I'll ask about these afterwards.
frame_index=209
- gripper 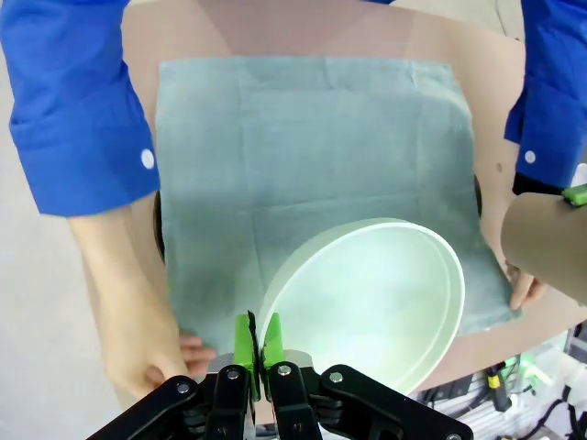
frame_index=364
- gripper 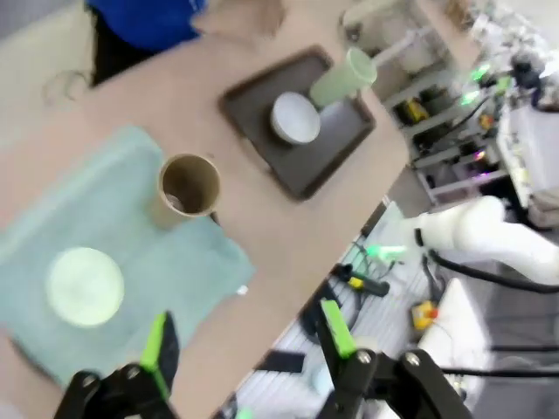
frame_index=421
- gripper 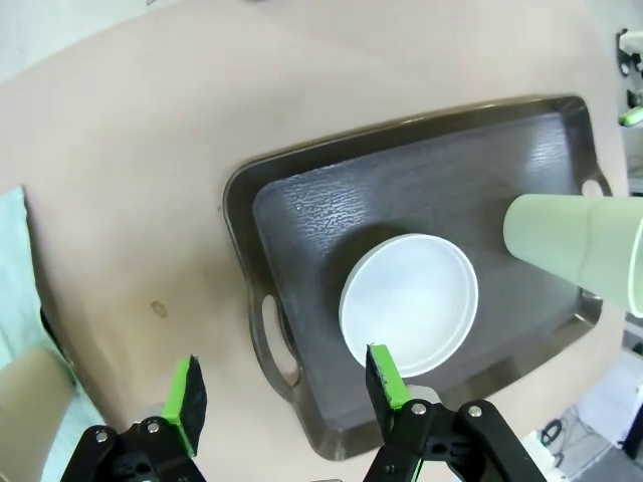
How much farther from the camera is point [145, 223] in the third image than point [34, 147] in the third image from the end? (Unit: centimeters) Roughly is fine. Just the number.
11
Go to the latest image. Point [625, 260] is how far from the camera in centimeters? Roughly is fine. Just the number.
17
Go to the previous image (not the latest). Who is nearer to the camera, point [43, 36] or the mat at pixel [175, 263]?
mat at pixel [175, 263]
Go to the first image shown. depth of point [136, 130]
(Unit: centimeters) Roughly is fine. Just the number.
20
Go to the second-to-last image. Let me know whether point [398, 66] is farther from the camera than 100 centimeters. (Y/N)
Y
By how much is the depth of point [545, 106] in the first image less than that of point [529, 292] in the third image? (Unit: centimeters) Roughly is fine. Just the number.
11
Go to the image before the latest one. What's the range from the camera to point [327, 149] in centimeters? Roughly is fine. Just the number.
75
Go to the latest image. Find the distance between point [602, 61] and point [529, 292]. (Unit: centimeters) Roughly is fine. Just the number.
33
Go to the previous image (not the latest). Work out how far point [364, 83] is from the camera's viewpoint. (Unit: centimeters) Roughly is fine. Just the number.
64
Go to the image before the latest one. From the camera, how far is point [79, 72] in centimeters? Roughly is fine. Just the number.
128
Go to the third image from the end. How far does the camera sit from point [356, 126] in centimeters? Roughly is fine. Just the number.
39
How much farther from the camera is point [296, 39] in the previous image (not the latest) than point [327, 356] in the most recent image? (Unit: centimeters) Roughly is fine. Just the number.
48
